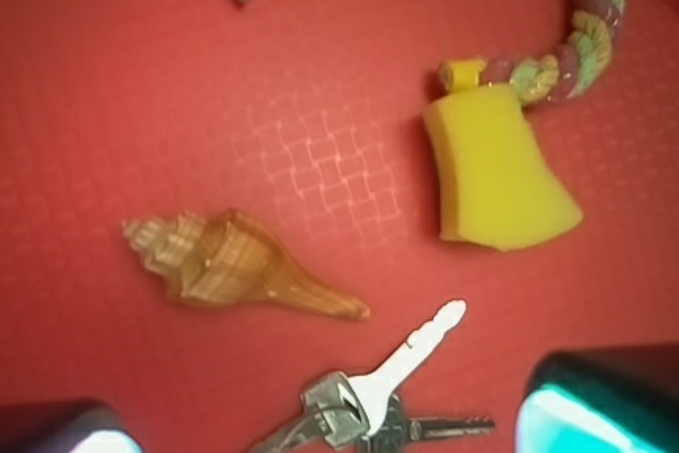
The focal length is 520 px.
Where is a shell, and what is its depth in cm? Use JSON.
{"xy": [227, 260], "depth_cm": 15.3}
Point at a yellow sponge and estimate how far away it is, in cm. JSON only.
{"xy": [506, 202], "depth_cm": 16.6}
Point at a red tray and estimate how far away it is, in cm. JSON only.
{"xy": [69, 79], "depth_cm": 16.7}
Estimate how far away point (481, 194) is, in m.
0.17
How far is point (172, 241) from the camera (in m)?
0.15
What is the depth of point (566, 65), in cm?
18.3
